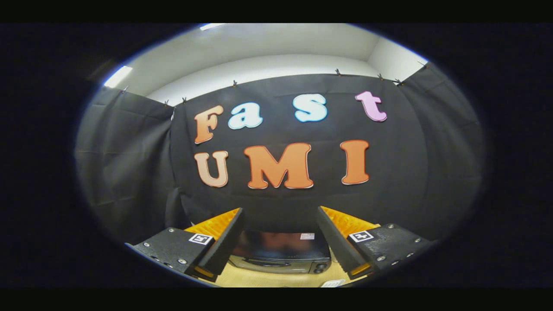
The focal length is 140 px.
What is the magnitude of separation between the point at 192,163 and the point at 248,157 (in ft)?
1.699

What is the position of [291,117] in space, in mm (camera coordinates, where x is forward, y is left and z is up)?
(838, -71, 313)

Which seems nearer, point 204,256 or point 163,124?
point 204,256

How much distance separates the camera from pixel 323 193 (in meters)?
0.764

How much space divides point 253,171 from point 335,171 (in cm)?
48.7

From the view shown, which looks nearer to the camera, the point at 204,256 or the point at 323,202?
the point at 204,256

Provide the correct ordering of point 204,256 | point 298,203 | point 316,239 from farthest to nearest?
point 298,203 → point 316,239 → point 204,256

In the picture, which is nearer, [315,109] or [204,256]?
[204,256]

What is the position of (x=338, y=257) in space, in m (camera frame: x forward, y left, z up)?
(0.076, -0.044, -0.083)

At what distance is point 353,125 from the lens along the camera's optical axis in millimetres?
764

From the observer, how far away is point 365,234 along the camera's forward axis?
70 mm

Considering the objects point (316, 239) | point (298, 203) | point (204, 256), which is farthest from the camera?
point (298, 203)

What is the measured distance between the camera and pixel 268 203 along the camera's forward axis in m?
0.820

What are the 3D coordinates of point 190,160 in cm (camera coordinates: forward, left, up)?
(98.3, 73.0, 1.1)

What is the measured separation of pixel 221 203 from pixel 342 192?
796mm

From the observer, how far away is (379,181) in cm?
70.3

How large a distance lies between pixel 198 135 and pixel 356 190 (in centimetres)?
119.4

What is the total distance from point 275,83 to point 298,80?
16.8 cm

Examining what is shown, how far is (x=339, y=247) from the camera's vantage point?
7.8cm

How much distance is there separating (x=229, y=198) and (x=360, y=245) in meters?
0.931

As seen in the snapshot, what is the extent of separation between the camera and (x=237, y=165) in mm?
878

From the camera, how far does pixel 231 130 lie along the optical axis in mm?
910

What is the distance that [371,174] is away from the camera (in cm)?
72.0
